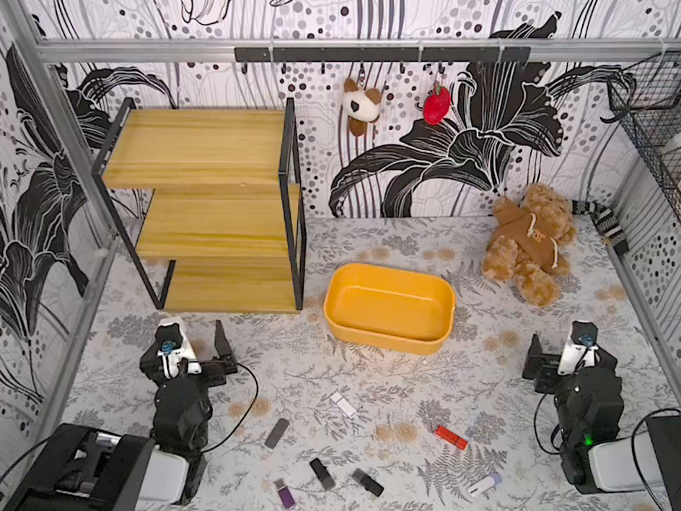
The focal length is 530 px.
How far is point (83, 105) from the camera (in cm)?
103.2
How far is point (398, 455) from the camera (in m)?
0.887
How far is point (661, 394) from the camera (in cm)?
95.6
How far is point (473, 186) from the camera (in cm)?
120.4
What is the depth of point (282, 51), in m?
0.916
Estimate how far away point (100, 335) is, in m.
1.048
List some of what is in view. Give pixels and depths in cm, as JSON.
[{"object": "dark brown usb flash drive", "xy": [358, 475], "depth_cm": 86.3}, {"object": "red usb flash drive", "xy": [447, 434], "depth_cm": 90.3}, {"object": "black usb flash drive", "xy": [317, 465], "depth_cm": 87.4}, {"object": "white lilac usb flash drive", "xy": [487, 483], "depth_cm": 85.1}, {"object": "purple usb flash drive", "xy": [286, 493], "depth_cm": 84.7}, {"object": "grey usb flash drive", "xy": [279, 430], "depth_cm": 92.2}]
